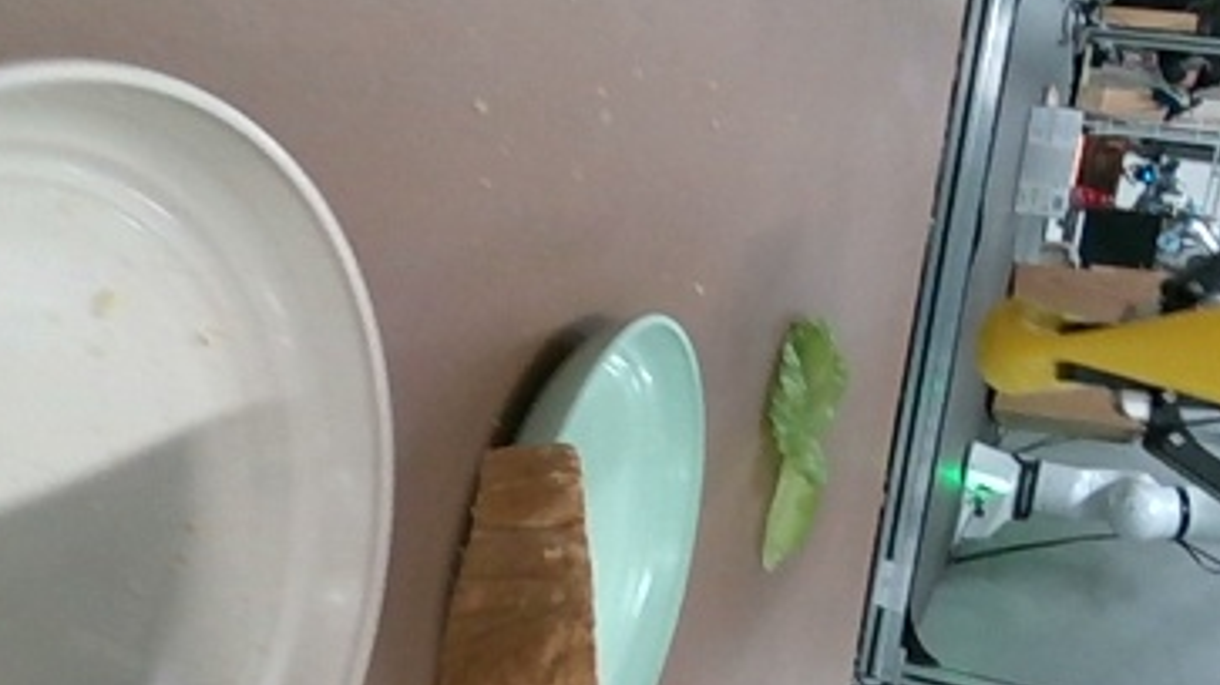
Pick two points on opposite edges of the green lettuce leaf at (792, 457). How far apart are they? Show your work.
True size ~ 17.3 cm
Opposite edges: (770, 569), (819, 322)
Size in the image = sqrt((819 - 770)**2 + (569 - 322)**2) = 252 px
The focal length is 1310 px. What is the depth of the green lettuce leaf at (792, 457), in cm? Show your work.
Depth = focal length * true size / size in the image = 1310 * 17.3 / 252 = 89.9 cm
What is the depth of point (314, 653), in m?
0.312
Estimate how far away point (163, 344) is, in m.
0.257
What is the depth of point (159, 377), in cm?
25.8
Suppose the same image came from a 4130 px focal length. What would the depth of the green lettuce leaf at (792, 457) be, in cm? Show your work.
Depth = focal length * true size / size in the image = 4130 * 17.3 / 252 = 283.5 cm
